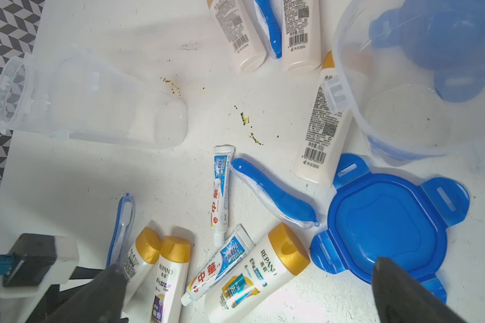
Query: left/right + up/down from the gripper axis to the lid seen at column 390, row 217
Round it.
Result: 12 centimeters right, then 5 centimeters down
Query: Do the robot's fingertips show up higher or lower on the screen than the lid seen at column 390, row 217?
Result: lower
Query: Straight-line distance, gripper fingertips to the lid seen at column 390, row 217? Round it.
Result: 16 centimeters
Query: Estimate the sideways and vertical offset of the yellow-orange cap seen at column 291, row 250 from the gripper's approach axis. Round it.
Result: 5 centimeters right, then 9 centimeters down
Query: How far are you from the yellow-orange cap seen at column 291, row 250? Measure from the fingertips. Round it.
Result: 14 centimeters
